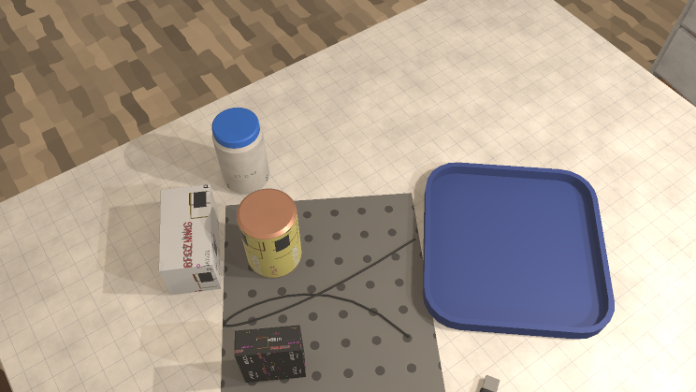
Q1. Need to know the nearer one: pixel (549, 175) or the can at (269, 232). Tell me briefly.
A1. Should be the can at (269, 232).

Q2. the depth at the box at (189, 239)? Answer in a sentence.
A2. I'd say 78.9cm.

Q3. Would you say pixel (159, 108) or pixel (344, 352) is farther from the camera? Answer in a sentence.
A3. Pixel (159, 108) is deeper.

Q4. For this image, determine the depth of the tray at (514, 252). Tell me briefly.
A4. 85.7cm.

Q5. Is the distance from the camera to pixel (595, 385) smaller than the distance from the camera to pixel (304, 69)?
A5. yes

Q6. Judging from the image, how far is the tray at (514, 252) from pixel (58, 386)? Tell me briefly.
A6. Somewhere around 60.9cm.

